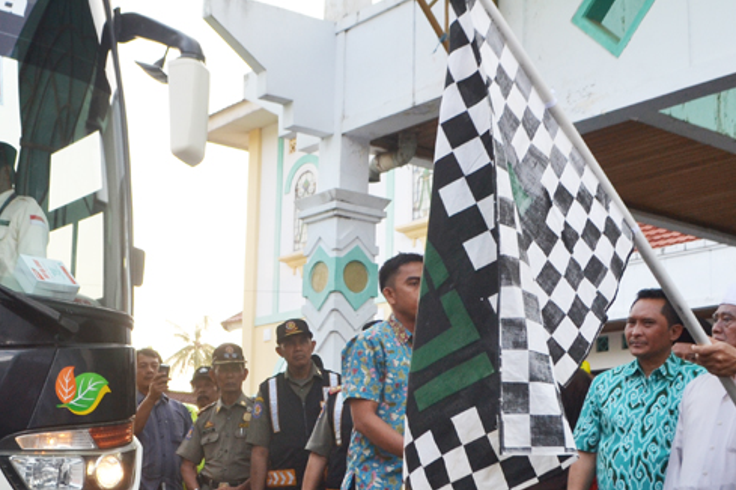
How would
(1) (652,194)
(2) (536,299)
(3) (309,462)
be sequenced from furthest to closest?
(1) (652,194), (3) (309,462), (2) (536,299)

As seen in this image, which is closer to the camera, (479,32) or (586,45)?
(479,32)

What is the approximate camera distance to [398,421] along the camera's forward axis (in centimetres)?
497

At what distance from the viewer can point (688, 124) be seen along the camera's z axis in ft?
28.2

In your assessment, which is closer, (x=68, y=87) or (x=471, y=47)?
(x=471, y=47)

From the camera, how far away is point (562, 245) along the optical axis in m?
3.79

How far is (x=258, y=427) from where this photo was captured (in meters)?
6.59

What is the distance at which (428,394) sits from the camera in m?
3.83

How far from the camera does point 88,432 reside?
172 inches

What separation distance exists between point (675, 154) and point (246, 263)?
18392 mm

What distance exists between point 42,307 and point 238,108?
22247 millimetres

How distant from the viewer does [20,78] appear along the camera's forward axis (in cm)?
469

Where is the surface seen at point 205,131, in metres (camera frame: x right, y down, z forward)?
(-0.73, -0.51, 5.14)

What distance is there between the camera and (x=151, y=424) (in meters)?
7.17

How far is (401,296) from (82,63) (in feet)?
5.64

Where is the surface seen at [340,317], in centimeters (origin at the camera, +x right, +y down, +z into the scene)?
(-23, 61, 961)

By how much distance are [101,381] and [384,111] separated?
5.38m

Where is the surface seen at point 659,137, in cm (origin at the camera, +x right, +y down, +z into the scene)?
(230, -85, 960)

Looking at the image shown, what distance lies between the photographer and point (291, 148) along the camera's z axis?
26144 mm

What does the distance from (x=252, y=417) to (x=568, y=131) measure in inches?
135

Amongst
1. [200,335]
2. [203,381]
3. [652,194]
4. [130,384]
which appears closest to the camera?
[130,384]

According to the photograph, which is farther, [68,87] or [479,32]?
[68,87]

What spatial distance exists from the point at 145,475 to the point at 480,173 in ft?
12.6
